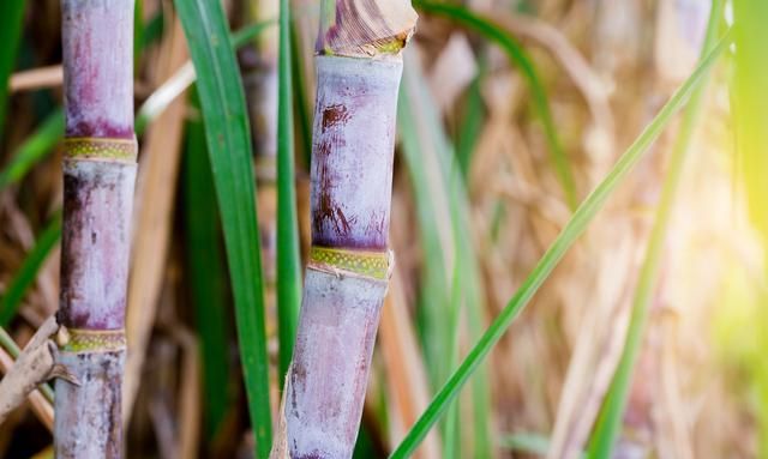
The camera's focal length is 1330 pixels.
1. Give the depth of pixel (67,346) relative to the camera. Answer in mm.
About 648 mm from the camera.
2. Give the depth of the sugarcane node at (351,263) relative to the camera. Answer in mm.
It's about 588 mm away.
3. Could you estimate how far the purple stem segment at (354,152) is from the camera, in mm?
About 577 mm from the camera.
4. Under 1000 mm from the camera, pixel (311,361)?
yes
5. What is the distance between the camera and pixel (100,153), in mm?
Around 644 mm.
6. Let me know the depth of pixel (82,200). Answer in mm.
Somewhere near 647 mm.
